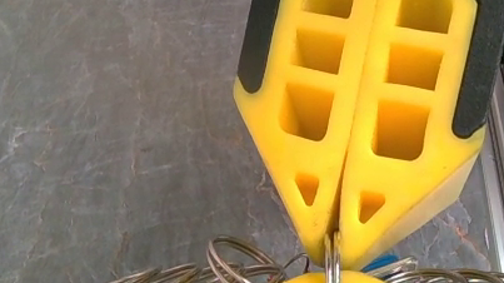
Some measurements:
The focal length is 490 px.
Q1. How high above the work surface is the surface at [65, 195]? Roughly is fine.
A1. About 0cm.

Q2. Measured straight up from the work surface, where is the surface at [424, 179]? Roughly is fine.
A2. About 19cm.

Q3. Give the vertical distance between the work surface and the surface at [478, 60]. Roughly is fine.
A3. About 21cm.

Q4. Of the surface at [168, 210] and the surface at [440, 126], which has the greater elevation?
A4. The surface at [440, 126].

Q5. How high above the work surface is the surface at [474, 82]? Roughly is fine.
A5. About 20cm.

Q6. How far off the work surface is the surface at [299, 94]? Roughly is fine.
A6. About 20cm.

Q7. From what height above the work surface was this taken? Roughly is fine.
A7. About 27cm.

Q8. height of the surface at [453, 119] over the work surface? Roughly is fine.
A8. About 20cm.

